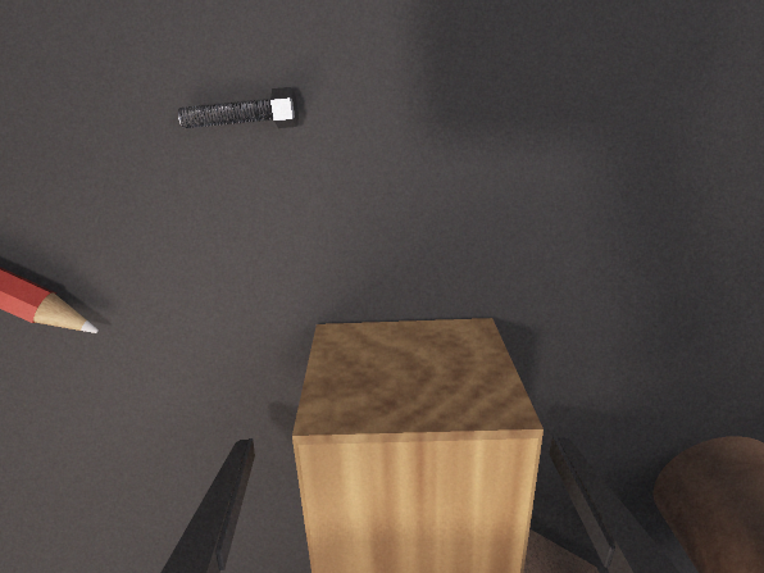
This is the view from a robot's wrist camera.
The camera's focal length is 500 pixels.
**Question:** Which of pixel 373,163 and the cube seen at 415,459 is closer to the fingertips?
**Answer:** cube seen at 415,459

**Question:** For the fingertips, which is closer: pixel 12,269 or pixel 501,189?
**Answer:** pixel 501,189

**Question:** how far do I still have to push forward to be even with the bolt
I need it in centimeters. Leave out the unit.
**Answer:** 1.0

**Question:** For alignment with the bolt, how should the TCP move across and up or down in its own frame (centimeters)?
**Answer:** left: 3.1, up: 7.3

